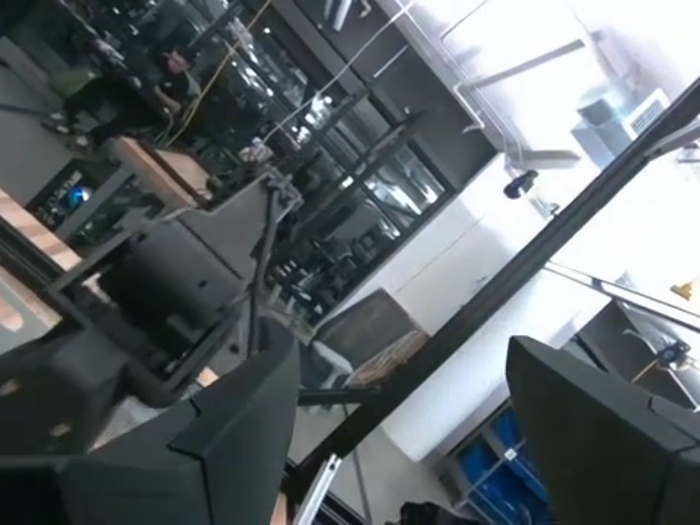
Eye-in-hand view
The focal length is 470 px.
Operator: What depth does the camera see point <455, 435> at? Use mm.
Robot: Approximately 4908 millimeters
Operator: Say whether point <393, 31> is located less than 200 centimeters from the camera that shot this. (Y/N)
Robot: N
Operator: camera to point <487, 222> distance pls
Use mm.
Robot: Approximately 4617 millimeters
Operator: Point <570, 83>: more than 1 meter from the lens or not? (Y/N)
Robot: Y
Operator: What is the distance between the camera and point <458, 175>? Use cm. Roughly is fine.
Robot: Approximately 472 centimeters
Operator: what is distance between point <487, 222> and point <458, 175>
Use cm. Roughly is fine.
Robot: Approximately 55 centimeters
